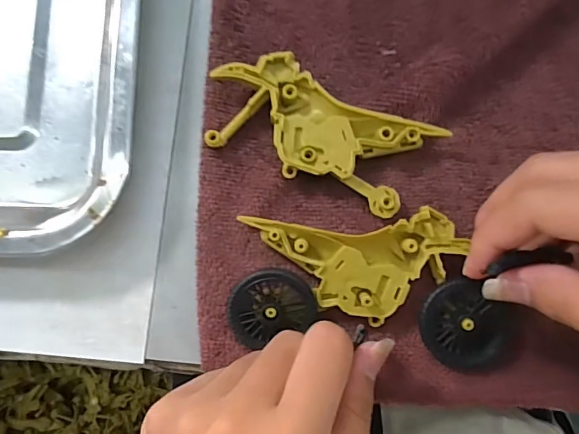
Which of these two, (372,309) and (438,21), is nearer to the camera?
(372,309)

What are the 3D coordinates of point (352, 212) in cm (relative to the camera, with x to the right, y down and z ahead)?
(2.9, -0.2, 20.3)

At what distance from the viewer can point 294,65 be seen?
0.653 ft

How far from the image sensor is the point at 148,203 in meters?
0.20

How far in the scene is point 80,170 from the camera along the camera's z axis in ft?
0.68

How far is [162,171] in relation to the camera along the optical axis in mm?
207

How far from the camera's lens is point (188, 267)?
0.20 m

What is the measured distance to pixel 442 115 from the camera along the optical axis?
0.677ft

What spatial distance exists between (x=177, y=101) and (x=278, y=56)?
0.178ft

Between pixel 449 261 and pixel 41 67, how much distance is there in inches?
8.37

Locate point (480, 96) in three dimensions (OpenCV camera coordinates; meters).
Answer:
(0.093, -0.059, 0.212)

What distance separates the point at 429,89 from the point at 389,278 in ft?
0.29

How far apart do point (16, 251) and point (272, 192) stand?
111mm

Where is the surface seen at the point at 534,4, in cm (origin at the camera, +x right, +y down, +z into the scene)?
(11.6, -10.1, 20.6)

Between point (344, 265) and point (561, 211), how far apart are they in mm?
85

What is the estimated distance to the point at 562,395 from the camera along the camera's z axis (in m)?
0.20

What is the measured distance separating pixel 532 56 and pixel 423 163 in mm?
77

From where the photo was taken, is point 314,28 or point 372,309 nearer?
point 372,309

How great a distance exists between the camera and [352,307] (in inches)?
7.52

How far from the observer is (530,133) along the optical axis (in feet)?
0.69
